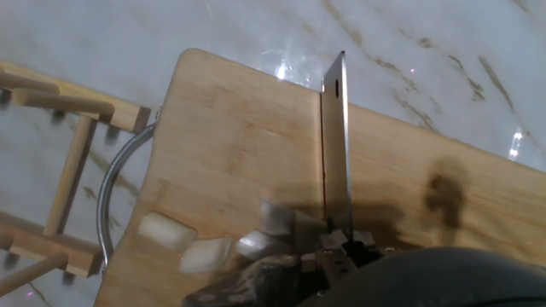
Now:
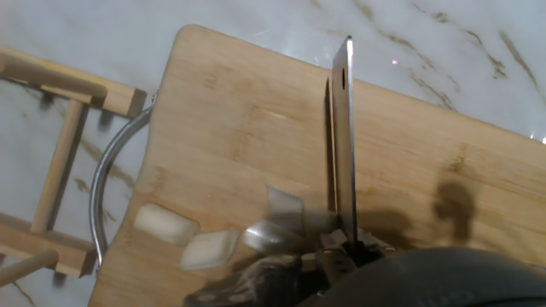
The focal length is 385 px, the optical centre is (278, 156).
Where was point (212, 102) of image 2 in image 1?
[211, 120]
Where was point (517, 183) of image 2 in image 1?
[490, 199]
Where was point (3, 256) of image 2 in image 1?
[18, 256]
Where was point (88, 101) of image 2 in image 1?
[96, 117]
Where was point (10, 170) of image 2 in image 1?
[24, 177]
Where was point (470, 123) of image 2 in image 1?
[447, 143]
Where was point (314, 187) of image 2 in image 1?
[303, 199]
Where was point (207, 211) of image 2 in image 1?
[205, 219]
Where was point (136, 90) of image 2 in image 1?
[141, 108]
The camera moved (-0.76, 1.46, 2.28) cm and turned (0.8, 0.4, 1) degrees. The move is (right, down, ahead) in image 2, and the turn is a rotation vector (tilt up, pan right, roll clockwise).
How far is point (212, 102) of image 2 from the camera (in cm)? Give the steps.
Same point in image 1: (211, 120)
Lens distortion: small
With the camera's turn undone = (211, 120) rotated by (-0.8, -0.4, -1) degrees = (208, 127)
Shift in y = 127 - 102 = 25 px
Pixels from centre = 127 - 156 = -29 px
Depth = (focal length · move down - pixels from centre · move ahead) / shift = (385 · 1.46 - (-29) · 2.28) / 25 = (562.1 - (-66.12)) / 25 = 628.22 / 25 = 25.1 cm
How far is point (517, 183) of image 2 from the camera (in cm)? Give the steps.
Same point in image 1: (490, 199)
Lens distortion: small
With the camera's turn undone = (490, 199) rotated by (-0.8, -0.4, -1) degrees = (488, 201)
Shift in x = 488 - 517 = -29 px
Pixels from centre = 488 - 278 = 210 px
Depth = (focal length · move right - pixels from centre · move ahead) / shift = (385 · (-0.76) - 210 · 2.28) / (-29) = (-292.6 - 478.8) / (-29) = -771.4 / (-29) = 26.6 cm
